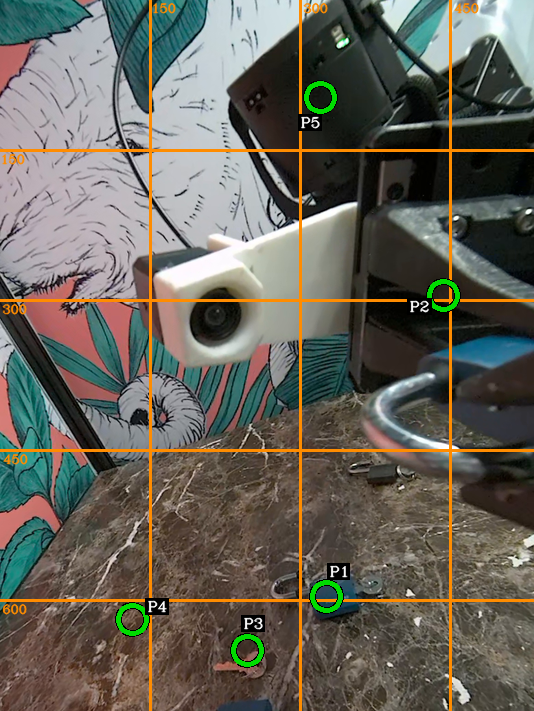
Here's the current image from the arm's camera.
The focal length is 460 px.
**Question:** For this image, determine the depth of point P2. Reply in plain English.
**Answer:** 149 millimetres.

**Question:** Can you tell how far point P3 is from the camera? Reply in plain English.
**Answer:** Close to 345 millimetres.

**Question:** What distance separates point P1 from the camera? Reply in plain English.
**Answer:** It's about 359 millimetres away.

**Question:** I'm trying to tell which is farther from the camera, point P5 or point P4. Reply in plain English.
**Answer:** Point P4.

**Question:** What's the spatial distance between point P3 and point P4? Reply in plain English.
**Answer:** Approximately 139 millimetres.

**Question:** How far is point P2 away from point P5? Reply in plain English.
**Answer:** It's about 131 millimetres.

